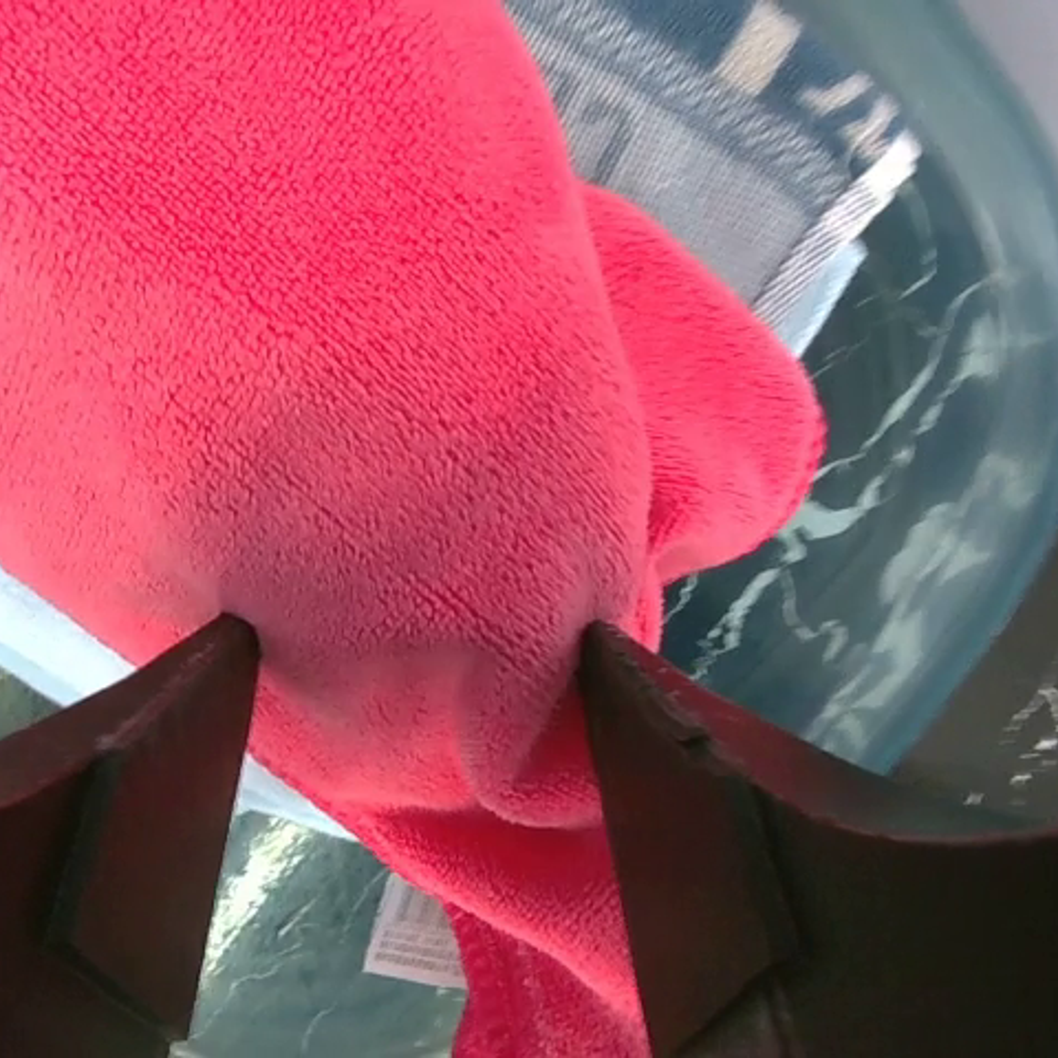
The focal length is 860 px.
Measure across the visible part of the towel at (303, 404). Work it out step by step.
True size: about 11.0 cm
Endpoints: (91, 631), (560, 131)
Size in the image = sqrt((560 - 91)^2 + (631 - 131)^2) = 686 px
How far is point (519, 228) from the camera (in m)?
0.121
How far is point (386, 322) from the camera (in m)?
0.119
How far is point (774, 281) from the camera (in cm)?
15.7
